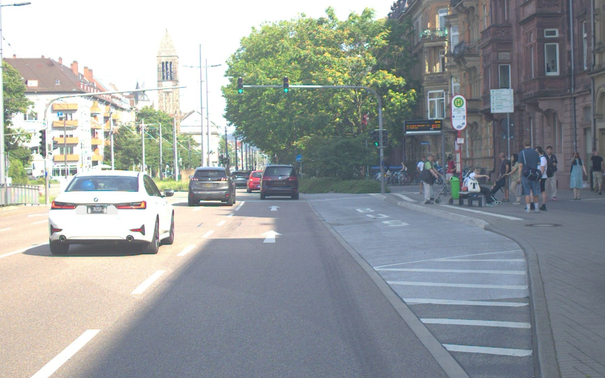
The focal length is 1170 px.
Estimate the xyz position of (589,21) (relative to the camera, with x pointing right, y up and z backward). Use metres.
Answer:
(12.28, 7.12, -49.95)

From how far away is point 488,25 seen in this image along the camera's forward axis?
7526 cm

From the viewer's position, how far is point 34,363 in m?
8.87

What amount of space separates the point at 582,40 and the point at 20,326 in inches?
1698

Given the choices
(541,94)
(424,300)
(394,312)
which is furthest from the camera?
(541,94)

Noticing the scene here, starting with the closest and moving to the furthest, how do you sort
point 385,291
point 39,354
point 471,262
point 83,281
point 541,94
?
point 39,354, point 385,291, point 83,281, point 471,262, point 541,94

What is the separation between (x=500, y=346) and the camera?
9.76 metres

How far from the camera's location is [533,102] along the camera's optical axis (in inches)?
2402

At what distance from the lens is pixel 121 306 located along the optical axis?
41.0 feet

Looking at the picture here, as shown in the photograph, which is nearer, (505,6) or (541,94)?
(541,94)

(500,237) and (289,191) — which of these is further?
(289,191)

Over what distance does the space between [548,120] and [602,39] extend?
10.7 meters

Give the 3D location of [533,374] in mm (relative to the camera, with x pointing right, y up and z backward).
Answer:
(1658, -1325, -8402)

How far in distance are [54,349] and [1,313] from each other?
2461mm

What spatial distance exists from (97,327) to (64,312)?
1.27m

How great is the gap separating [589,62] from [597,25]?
1624 millimetres

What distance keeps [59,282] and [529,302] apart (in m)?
6.14

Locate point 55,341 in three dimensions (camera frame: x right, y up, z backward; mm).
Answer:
(-2123, -1298, -10033)

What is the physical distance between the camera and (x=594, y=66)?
49.9 meters

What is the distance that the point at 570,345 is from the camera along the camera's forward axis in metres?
8.81

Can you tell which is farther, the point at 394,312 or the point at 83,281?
the point at 83,281

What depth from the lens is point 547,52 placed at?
51928 mm

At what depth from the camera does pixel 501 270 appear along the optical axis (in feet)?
50.0
